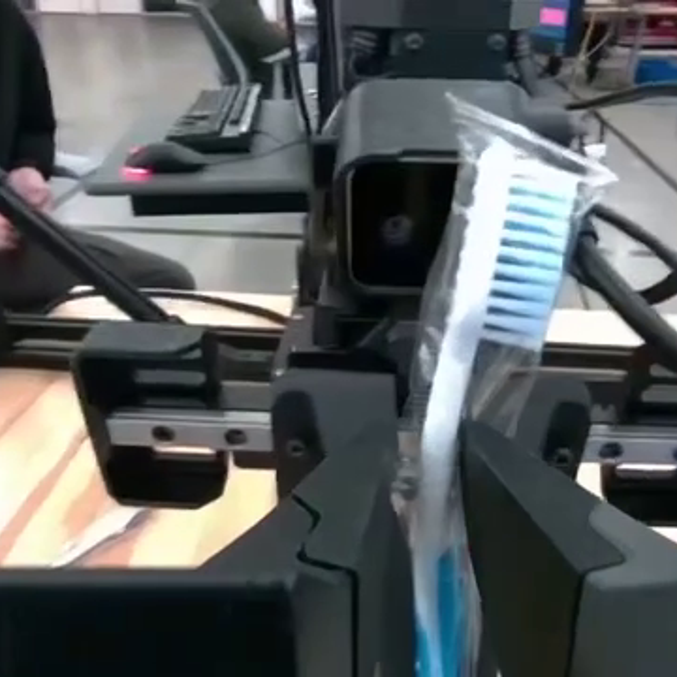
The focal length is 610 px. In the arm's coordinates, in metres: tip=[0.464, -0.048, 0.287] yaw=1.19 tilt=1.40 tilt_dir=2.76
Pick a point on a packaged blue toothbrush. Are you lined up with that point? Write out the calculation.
Packaged blue toothbrush: at (489, 320)
Going straight down, the gripper lands at: (426, 443)
Gap right in the image ~ 0.012 m
Gap up in the image ~ 0.014 m
Image right, in the arm's axes = (cos(yaw), sin(yaw)) = (cos(1.19), sin(1.19)) = (0.372, 0.928)
Image up, in the arm's axes = (-sin(yaw), cos(yaw)) = (-0.928, 0.372)
Move = gap right * image right + gap up * image up = 0.012 * (0.372, 0.928) + 0.014 * (-0.928, 0.372) = (-0.009, 0.016) m
Target = tip + move = (0.464, -0.048) + (-0.009, 0.016) = (0.455, -0.032) m
Distance to move = sqrt((-0.009)**2 + 0.016**2) = 0.018 m
Lined up (within 0.02 m)? 0.018 < 0.02, so yes
